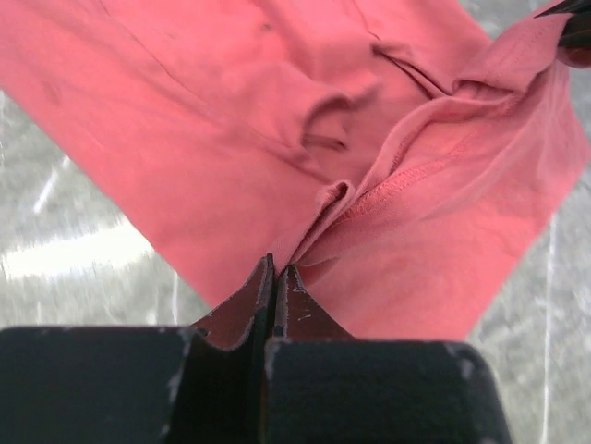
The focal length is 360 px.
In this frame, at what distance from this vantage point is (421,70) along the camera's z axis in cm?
25.6

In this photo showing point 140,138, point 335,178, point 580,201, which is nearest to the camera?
point 140,138

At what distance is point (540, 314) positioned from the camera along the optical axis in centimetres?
28.4

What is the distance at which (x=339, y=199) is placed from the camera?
148mm

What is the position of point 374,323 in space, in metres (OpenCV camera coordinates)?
(0.051, 0.063, 0.231)

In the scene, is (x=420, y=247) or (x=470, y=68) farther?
(x=420, y=247)

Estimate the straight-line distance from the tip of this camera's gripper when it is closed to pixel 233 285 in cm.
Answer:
8.1

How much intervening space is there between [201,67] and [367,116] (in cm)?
11.4

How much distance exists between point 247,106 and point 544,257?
0.261 meters

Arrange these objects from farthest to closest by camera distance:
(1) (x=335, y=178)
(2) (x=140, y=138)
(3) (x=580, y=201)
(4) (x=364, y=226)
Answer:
(3) (x=580, y=201), (1) (x=335, y=178), (2) (x=140, y=138), (4) (x=364, y=226)

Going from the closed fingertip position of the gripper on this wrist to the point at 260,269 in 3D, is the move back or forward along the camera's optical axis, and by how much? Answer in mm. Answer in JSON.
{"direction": "back", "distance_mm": 21}

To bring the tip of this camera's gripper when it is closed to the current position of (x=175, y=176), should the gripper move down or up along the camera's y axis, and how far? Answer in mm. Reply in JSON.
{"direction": "up", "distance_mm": 46}

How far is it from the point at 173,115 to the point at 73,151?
5.9 centimetres

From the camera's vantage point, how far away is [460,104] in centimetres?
19.6

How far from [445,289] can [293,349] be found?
23.9cm

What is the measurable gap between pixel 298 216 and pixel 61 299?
145mm

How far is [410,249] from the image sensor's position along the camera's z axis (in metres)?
0.239

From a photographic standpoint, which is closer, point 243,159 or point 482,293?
point 243,159

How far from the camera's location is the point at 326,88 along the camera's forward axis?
0.695 ft

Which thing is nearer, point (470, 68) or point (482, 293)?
point (470, 68)

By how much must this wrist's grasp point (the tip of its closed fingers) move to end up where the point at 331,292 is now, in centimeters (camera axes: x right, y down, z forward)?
(2.9, 2.4, 7.3)

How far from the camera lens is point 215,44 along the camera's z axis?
0.224m

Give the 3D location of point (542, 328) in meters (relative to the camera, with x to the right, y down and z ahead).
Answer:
(0.197, 0.083, 0.284)

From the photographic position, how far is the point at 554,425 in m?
0.278

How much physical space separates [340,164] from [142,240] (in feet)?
0.438

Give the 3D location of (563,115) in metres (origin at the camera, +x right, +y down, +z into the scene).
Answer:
(0.208, -0.084, 0.275)

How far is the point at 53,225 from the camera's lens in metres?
0.202
